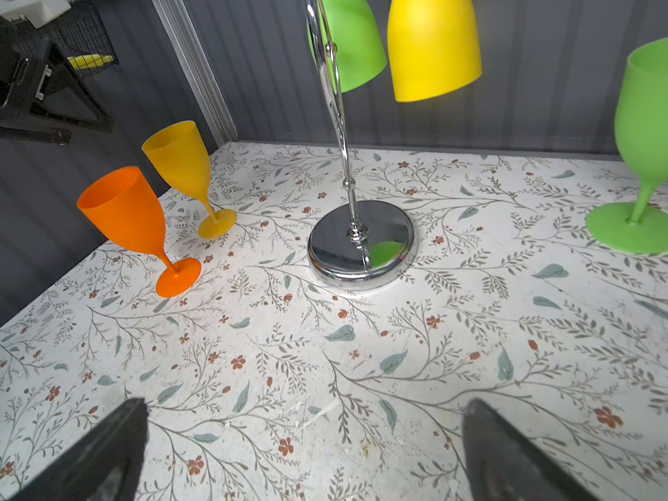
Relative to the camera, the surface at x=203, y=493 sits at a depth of 0.283m.
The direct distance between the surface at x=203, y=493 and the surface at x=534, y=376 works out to 0.300m.
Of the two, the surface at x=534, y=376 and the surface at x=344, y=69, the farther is the surface at x=344, y=69.
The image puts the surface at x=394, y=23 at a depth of 0.292m.
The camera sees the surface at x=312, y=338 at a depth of 0.365m.
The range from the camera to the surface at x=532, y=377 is 0.295m.
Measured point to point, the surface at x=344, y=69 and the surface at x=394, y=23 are 0.073m apart.
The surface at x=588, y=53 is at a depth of 0.423m.
